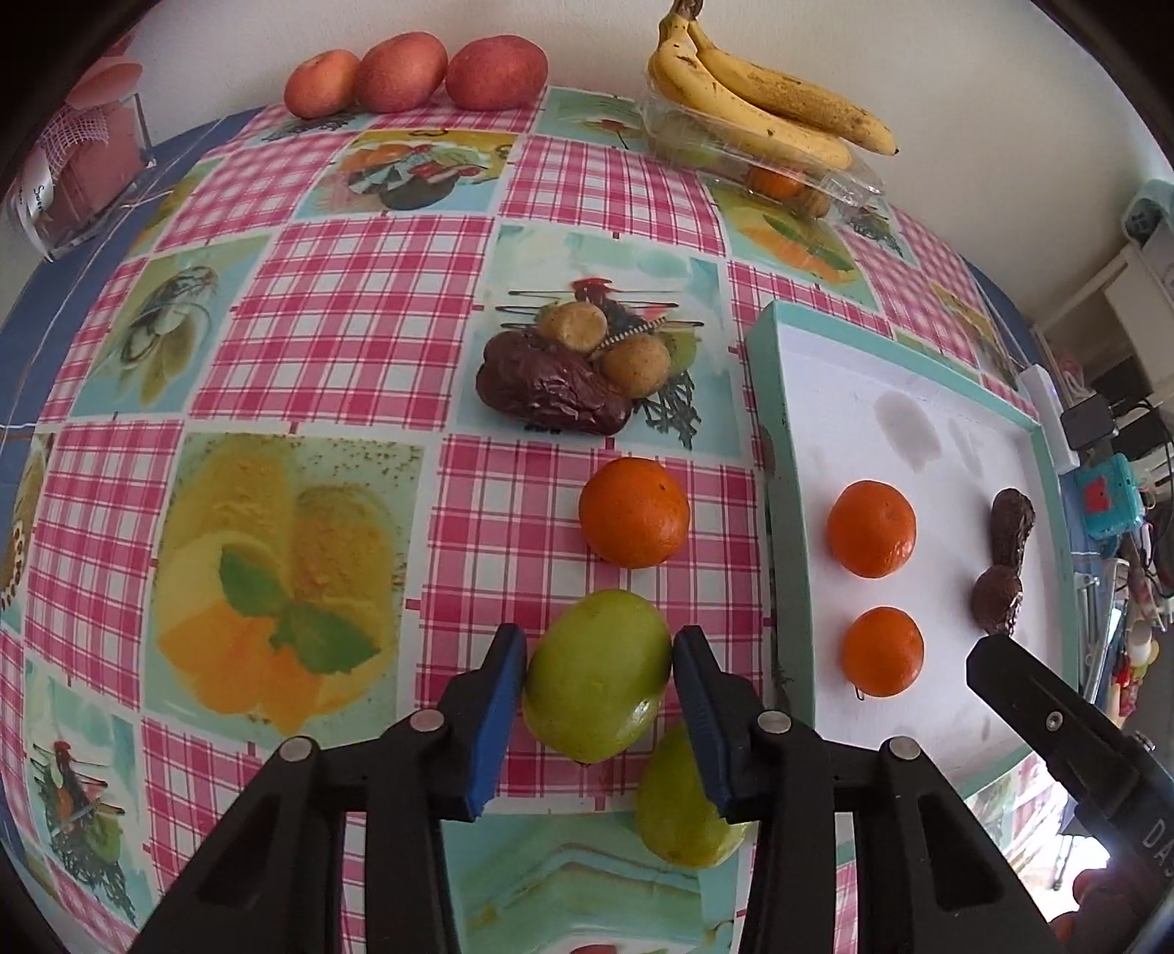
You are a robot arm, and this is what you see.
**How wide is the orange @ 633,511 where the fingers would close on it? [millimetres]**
approximately 33 mm

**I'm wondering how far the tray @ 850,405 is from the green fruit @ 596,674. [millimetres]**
approximately 188 mm

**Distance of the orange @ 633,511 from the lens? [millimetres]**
approximately 132 mm

